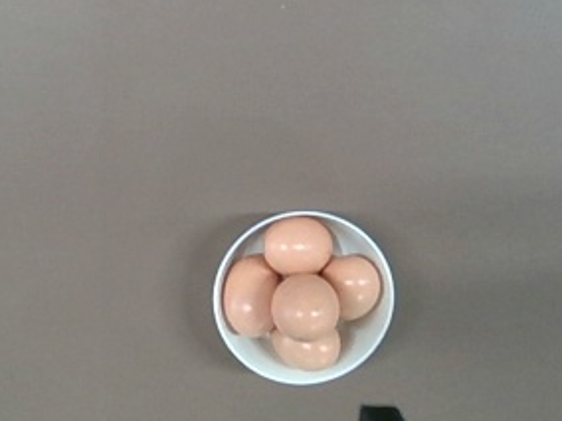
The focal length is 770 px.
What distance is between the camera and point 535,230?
1.867ft

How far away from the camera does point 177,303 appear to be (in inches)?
21.83

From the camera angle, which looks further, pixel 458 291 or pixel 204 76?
pixel 458 291

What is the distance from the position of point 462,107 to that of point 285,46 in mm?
130

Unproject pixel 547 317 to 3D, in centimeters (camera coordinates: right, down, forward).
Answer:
(19.0, 7.6, 58.5)

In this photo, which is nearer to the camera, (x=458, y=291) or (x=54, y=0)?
(x=54, y=0)

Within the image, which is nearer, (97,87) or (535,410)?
(97,87)

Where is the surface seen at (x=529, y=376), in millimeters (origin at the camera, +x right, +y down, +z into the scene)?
(179, 120, 594)

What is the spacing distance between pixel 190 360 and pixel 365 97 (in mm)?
227

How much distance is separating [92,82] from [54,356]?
0.203m

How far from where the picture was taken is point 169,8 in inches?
19.95

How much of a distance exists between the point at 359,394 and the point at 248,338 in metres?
0.107

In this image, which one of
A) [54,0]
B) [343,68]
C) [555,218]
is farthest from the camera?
[555,218]

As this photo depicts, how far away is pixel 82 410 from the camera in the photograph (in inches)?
22.27

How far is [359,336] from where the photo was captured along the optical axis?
0.534m

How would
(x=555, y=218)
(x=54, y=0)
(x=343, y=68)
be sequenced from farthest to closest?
(x=555, y=218) → (x=343, y=68) → (x=54, y=0)

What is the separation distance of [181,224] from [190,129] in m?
0.068

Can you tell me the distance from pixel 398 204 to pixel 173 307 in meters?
0.176

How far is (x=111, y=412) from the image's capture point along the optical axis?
0.569 metres

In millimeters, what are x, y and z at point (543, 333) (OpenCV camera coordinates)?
(187, 87, 588)

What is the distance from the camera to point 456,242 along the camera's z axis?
0.565 metres

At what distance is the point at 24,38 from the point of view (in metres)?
0.500

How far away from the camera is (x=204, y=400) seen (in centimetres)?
57.4
